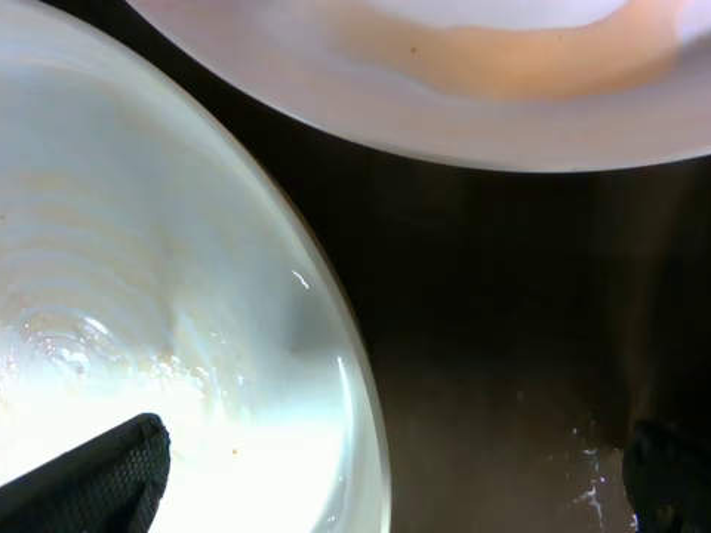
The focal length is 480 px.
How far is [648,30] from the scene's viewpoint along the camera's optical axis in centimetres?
8.0

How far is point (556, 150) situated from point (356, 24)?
4.6cm

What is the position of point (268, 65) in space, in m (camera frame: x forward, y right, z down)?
(0.091, -0.016, -0.037)

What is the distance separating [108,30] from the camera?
0.11 meters

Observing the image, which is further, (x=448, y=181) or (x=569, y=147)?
(x=448, y=181)

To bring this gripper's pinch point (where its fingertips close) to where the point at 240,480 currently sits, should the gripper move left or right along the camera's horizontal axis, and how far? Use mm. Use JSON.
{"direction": "left", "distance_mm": 37}

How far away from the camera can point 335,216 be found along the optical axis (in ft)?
0.35

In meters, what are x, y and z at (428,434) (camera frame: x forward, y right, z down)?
(0.113, 0.018, 0.040)

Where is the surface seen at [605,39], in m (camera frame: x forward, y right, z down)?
(0.082, 0.045, -0.041)

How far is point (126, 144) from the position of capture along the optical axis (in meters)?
0.12

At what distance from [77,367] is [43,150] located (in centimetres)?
5.8

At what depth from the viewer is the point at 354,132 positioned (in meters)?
0.09

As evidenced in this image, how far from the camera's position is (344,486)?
0.12 m

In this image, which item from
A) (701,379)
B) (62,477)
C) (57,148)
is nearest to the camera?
(62,477)

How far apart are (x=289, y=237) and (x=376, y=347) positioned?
32mm

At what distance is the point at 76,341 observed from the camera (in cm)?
13.5

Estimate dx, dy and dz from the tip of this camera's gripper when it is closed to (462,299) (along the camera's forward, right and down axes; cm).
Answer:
(0.8, 1.6, -2.7)

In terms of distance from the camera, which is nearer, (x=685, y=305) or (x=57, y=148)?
(x=685, y=305)

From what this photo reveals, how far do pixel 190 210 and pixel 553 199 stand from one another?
0.264 feet

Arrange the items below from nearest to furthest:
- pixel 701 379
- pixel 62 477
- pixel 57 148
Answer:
pixel 62 477 < pixel 701 379 < pixel 57 148

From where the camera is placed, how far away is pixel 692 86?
0.252 ft

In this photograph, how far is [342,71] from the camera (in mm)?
93

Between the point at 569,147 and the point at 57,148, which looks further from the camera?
the point at 57,148

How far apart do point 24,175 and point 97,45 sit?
0.04 meters

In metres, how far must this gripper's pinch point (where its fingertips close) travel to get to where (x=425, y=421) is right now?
0.02

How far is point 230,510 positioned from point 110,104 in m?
0.10

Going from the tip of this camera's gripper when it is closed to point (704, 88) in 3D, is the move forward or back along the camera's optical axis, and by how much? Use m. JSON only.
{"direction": "back", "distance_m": 0.019}
